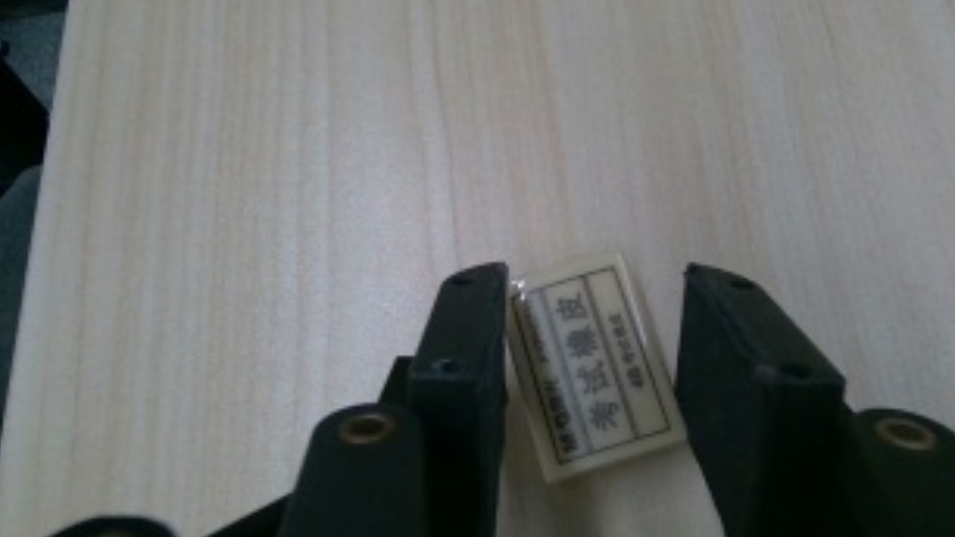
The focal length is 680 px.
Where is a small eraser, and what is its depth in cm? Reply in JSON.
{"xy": [594, 379], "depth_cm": 10.4}
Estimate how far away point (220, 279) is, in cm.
12.9
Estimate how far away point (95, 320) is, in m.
0.128
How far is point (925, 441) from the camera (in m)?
0.062
